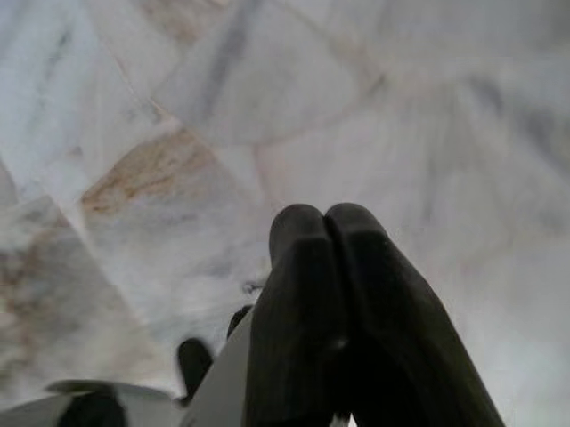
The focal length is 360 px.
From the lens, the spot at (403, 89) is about 0.656 m away.
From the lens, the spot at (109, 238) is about 0.693 m away.
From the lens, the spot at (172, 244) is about 0.675 m away.
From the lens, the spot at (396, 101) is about 0.654 m away.
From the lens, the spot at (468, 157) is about 0.630 m away.
